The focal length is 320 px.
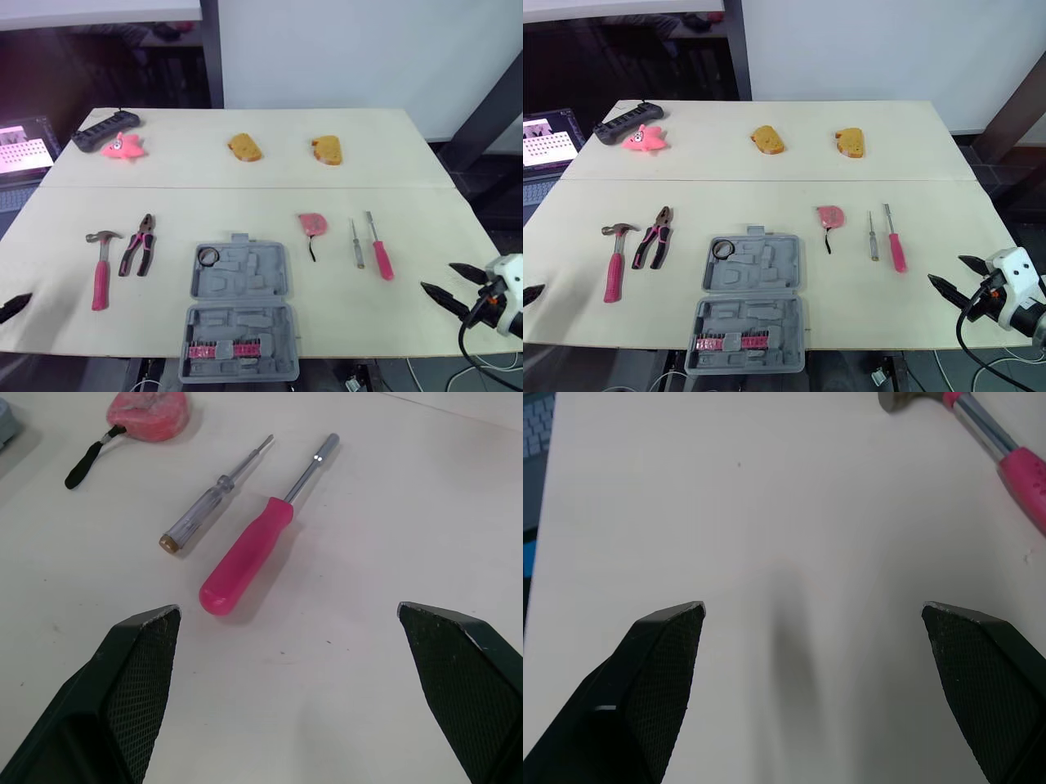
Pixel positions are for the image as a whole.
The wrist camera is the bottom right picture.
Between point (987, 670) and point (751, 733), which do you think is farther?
point (751, 733)

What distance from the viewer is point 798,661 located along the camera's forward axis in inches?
5.58

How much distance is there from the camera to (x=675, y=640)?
0.077 m

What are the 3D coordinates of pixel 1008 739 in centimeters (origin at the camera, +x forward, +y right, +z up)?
(6.2, 4.3, -2.9)

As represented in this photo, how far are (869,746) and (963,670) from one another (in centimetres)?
6.5

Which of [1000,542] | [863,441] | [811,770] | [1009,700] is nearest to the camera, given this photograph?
[1009,700]

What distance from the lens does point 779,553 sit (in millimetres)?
159

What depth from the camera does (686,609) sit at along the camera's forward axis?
0.088 meters

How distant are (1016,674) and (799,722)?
0.301 ft

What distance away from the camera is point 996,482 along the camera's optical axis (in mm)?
160

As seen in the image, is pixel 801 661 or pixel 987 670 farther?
pixel 801 661

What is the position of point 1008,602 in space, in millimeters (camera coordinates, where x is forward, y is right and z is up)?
(140, 98, -6)

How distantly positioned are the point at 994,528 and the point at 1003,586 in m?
0.029

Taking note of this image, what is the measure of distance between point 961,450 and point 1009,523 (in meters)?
0.046

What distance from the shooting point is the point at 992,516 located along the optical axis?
155 millimetres

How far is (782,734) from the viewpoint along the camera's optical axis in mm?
133

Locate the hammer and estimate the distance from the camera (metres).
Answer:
[1004,441], 0.161 metres

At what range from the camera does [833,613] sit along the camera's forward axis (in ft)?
0.481
